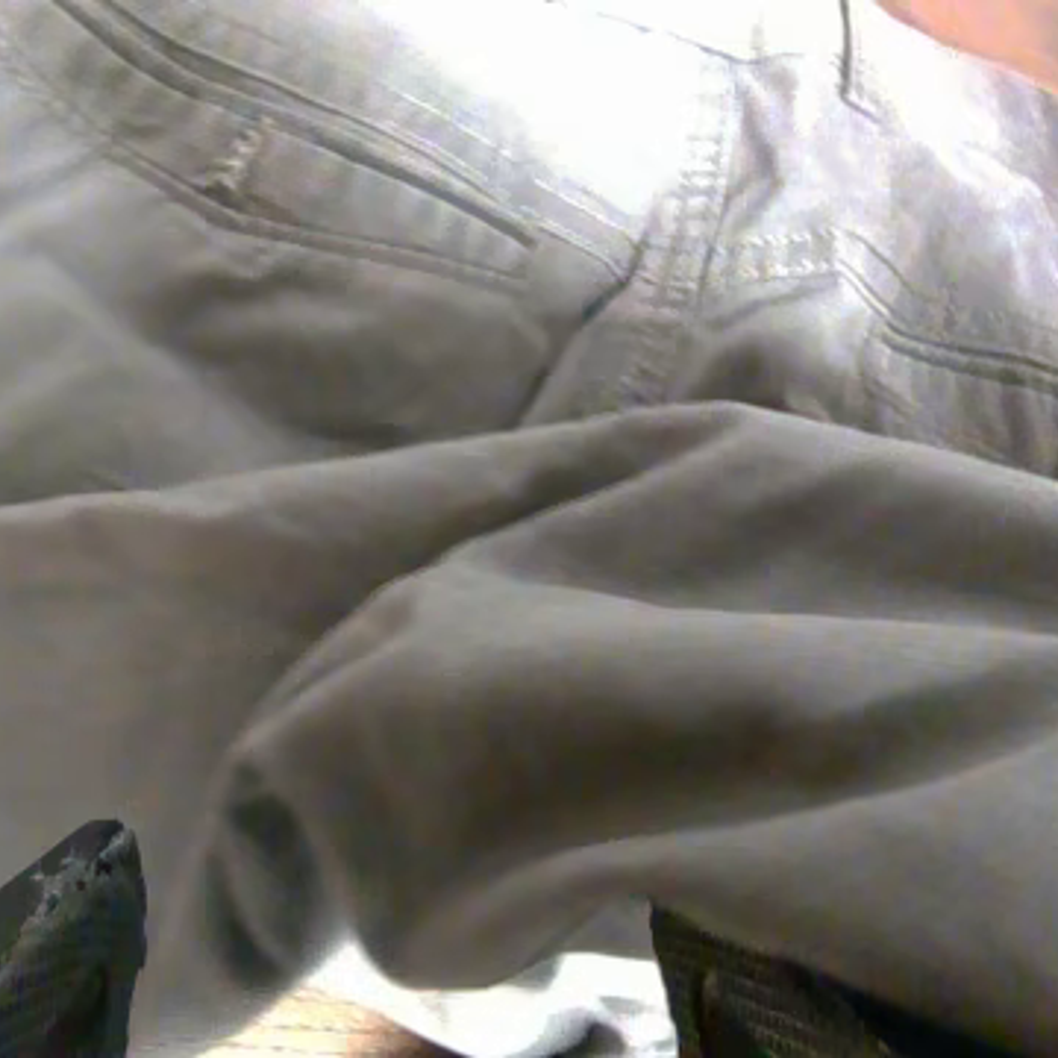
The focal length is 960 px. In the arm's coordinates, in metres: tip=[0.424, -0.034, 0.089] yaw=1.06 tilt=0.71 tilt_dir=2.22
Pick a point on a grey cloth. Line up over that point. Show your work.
Grey cloth: pixel (506, 456)
Where the gripper would land: (247, 796)
Error right in the picture: about 0.051 m
Error up in the picture: about 0.067 m
Picture right, in the arm's axes = (cos(yaw), sin(yaw)) = (cos(1.06), sin(1.06)) = (0.489, 0.872)
Picture up, in the arm's axes = (-sin(yaw), cos(yaw)) = (-0.872, 0.489)
Move = error right * picture right + error up * picture up = 0.051 * (0.489, 0.872) + 0.067 * (-0.872, 0.489) = (-0.033, 0.077) m
New position = tip + move = (0.424, -0.034) + (-0.033, 0.077) = (0.391, 0.043) m
Distance to move = sqrt((-0.033)^2 + 0.077^2) = 0.084 m
Lined up to begin with (within 0.02 m)? 0.084 >= 0.02, so no
